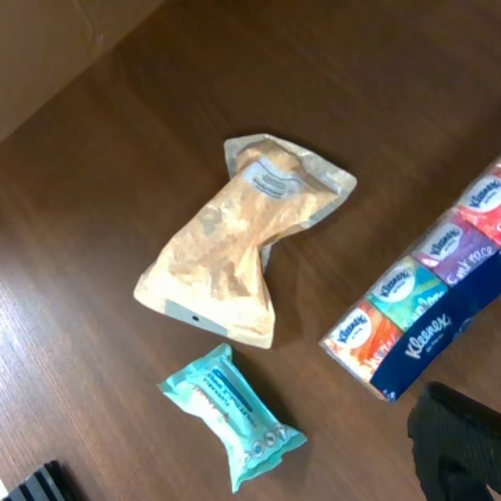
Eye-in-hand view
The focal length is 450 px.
- Am I, at my fingertips, closer than 20cm to the tissue pack @ x=484, y=241?
- no
- need to line the fingers up with the teal packet @ x=206, y=388, which way, left or right? Answer in a sentence.
- I'm going with right.
- Robot, how far forward along the gripper's pointing direction is the tan pouch @ x=199, y=285 from your fingertips? Tell me briefly.
- 31.7cm forward.
- Give me the depth of the teal packet @ x=206, y=388. Answer in a sentence.
- The depth is 40.9cm.
